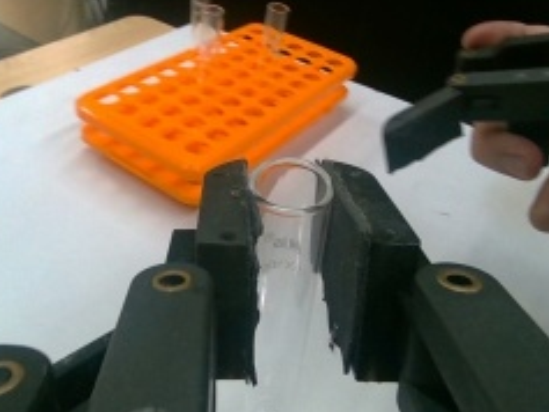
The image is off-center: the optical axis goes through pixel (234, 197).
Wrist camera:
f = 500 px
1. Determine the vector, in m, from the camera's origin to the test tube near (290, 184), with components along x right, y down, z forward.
[0.013, -0.003, 0.110]
